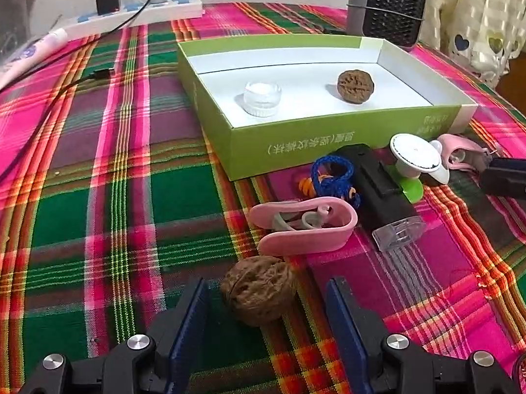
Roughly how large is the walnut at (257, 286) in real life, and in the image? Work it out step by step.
Real size ≈ 2.6 cm
Opposite edges: (235, 264), (283, 312)
Size in pixels = √((283 - 235)² + (312 - 264)²) = 68 px
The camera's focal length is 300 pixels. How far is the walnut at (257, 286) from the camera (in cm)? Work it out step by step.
Distance from the camera = focal length · real size / size in pixels = 300 · 2.6 / 68 = 11.5 cm
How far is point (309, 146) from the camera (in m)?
0.172
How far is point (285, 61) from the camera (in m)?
0.278
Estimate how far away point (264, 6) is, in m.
0.491
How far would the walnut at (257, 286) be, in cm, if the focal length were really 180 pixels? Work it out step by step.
Distance from the camera = focal length · real size / size in pixels = 180 · 2.6 / 68 = 6.9 cm
